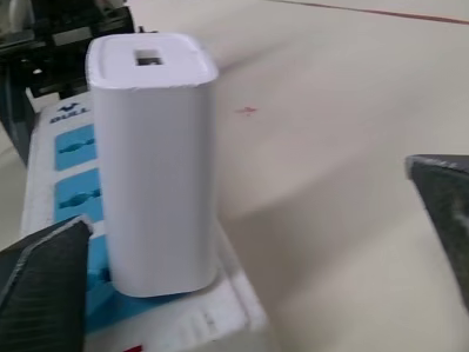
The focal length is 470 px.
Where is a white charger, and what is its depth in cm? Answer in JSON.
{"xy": [151, 80], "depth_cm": 7.9}
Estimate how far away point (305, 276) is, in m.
0.131
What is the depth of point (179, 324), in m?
0.091
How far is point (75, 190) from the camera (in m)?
0.145
